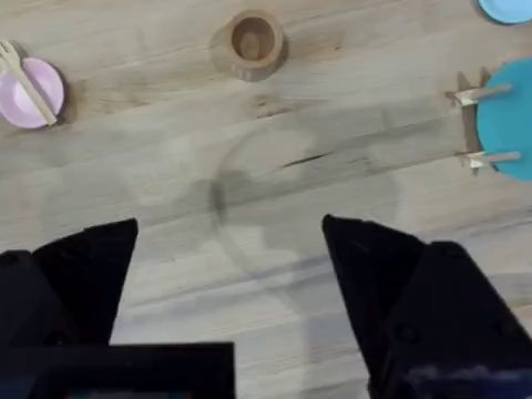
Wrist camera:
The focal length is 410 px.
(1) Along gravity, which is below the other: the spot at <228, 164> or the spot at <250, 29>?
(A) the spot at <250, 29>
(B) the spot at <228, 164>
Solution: B
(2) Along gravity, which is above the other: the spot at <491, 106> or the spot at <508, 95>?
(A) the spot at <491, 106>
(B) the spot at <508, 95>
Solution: B
